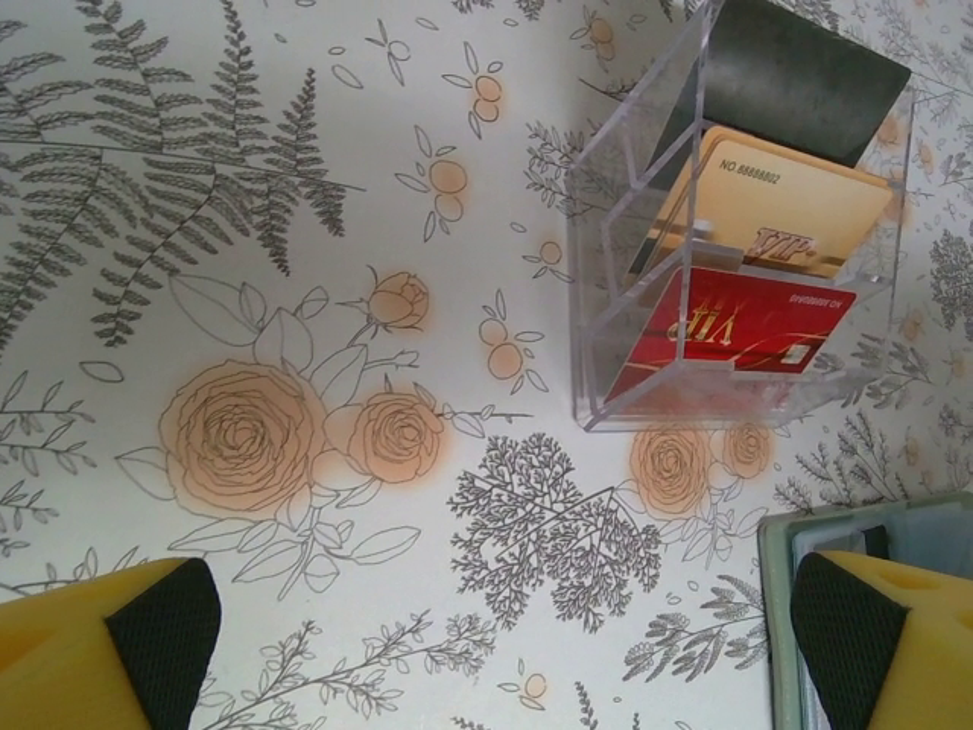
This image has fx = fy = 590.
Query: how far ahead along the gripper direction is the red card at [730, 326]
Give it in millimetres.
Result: 110
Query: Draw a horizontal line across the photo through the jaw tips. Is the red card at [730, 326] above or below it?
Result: Above
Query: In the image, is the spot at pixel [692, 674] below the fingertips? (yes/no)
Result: Yes
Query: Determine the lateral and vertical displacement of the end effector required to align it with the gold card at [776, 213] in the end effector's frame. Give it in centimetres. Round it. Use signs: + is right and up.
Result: [+9, +3]
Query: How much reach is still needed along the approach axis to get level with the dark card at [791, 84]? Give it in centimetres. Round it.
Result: 13
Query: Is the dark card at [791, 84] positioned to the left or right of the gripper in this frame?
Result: right
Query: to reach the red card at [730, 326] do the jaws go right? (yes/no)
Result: Yes
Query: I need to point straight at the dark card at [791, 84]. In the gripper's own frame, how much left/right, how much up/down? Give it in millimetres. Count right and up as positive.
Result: [+88, +71]
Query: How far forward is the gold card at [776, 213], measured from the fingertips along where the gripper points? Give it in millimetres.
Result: 122
